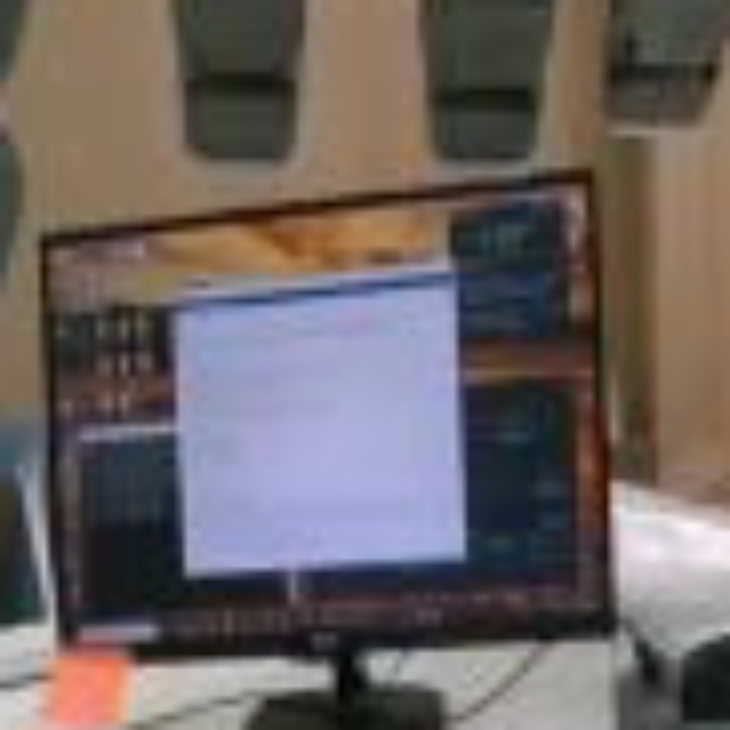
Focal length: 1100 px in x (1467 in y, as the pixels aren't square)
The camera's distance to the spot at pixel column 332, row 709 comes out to 108 centimeters.
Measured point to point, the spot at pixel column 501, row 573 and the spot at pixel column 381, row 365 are 18 centimeters apart.
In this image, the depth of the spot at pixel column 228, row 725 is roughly 110 centimeters.
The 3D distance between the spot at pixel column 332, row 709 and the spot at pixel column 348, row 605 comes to 11 centimeters.
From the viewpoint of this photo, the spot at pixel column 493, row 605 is 99 centimeters away.
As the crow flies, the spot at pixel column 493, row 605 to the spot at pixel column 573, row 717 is 14 centimeters.
